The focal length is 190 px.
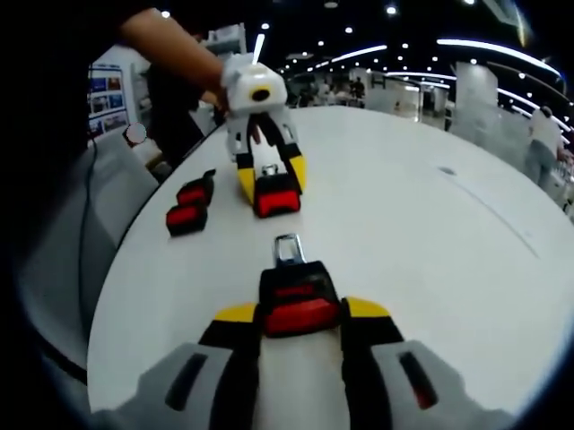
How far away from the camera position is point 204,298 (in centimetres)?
14.1

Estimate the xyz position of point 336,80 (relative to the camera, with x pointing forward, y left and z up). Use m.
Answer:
(4.550, -1.335, 4.279)

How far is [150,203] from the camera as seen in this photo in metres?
0.304

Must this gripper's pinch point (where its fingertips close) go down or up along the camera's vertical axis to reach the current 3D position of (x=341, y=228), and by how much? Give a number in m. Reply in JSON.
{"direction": "up", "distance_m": 0.052}

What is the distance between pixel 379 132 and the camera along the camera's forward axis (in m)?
0.548

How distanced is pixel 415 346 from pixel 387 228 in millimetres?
154

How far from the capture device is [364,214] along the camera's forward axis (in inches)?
8.34

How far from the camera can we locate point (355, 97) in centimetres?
457.7

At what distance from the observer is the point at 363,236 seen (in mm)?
185

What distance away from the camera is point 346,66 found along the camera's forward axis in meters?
4.268

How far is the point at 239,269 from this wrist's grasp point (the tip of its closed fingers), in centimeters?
6.9

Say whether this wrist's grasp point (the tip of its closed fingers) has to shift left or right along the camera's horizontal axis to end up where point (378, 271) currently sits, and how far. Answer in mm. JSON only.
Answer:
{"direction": "right", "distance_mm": 70}

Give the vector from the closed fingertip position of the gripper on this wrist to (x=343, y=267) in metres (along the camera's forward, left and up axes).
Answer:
(0.032, -0.040, 0.020)

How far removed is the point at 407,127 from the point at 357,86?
211.98 inches

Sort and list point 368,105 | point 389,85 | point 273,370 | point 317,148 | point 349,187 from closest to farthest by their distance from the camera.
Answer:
point 273,370 → point 349,187 → point 317,148 → point 368,105 → point 389,85

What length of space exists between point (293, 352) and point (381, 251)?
0.120 m

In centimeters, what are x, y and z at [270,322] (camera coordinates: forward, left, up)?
(9.8, 1.3, -6.0)

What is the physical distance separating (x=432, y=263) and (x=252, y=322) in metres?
0.166

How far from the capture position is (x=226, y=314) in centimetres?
8.6

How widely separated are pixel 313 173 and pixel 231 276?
218 millimetres

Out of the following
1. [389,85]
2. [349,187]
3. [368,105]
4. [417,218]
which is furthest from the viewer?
[389,85]

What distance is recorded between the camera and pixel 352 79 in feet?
14.380

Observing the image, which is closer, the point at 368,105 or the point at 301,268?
the point at 301,268

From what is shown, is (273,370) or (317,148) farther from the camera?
(317,148)

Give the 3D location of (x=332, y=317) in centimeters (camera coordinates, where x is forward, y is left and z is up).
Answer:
(10.0, -2.3, -5.8)

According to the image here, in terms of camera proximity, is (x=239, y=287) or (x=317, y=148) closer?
(x=239, y=287)

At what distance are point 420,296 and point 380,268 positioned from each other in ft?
0.148
